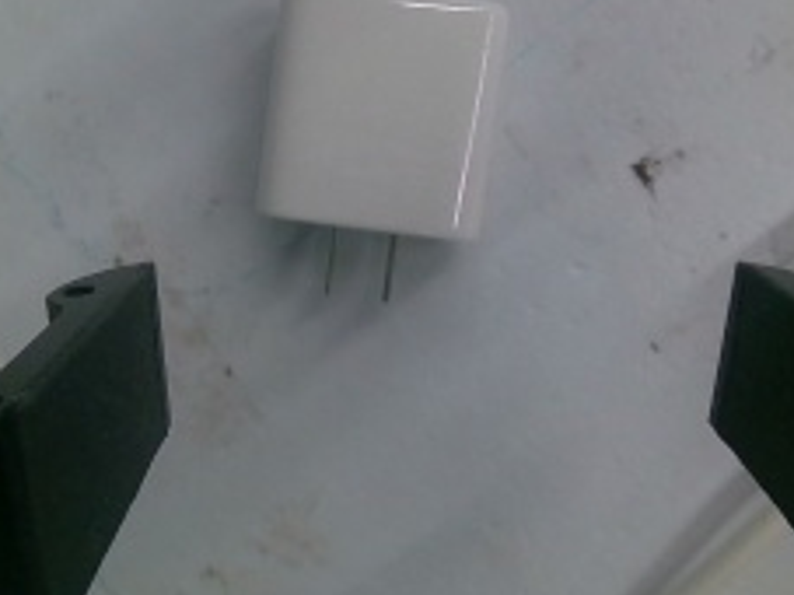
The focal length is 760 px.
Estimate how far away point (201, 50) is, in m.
0.175
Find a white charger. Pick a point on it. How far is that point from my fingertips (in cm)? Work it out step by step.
Where the fingertips would meet: at (439, 351), depth ≈ 11.4 cm
White charger: at (383, 117), depth ≈ 14.9 cm
Forward = object depth - fingertip depth = 14.9 - 11.4 = 3.5 cm
Right of the fingertips ≈ -0.8 cm
Down from the fingertips ≈ -4.3 cm
Total distance = √(forward² + right² + down²) = √(3.5² + (-0.8)² + (-4.3)²) = 5.6 cm
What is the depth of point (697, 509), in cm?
19.3
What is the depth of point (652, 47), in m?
0.179
